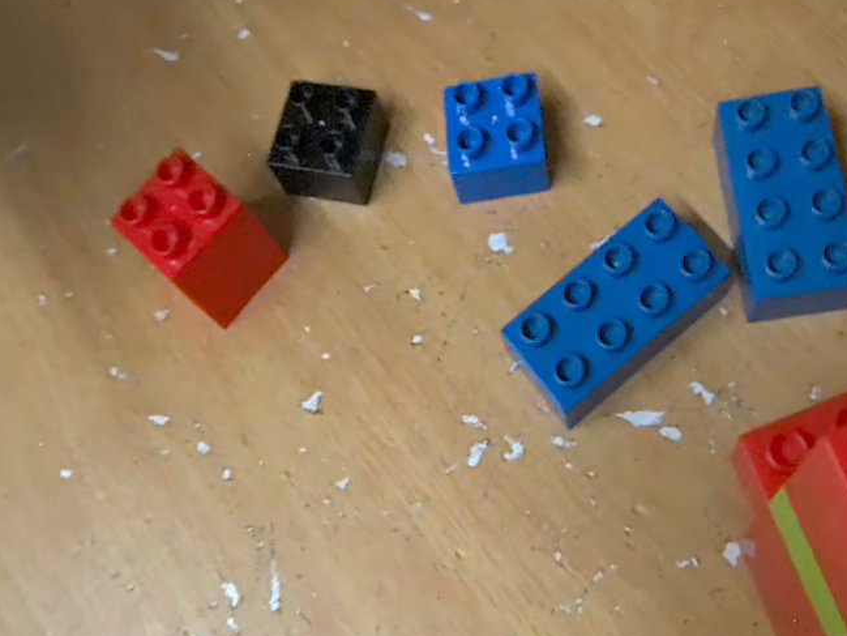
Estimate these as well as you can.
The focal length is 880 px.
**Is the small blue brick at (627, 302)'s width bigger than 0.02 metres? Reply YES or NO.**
YES

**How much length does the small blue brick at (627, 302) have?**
about 0.062 metres

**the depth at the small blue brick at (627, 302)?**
about 0.257 metres

